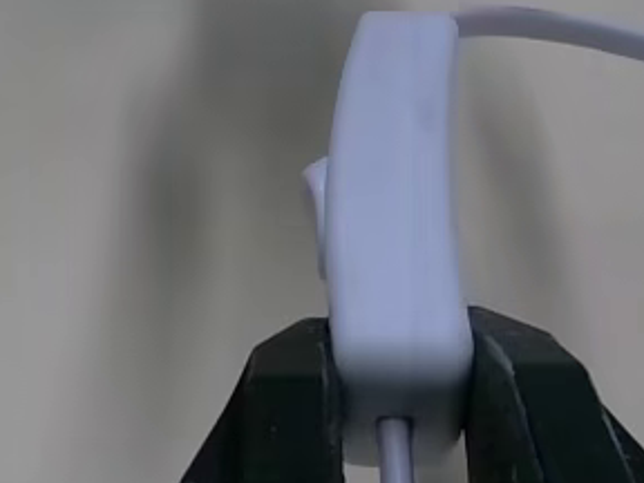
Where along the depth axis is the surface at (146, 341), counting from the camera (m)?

About 0.194 m.

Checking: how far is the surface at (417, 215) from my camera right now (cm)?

About 9.5 cm.

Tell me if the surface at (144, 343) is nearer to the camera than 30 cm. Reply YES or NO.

YES.

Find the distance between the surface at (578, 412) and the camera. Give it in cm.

About 7.2 cm.

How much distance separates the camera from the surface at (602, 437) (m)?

About 0.070 m.

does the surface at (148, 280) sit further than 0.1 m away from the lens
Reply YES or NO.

YES.

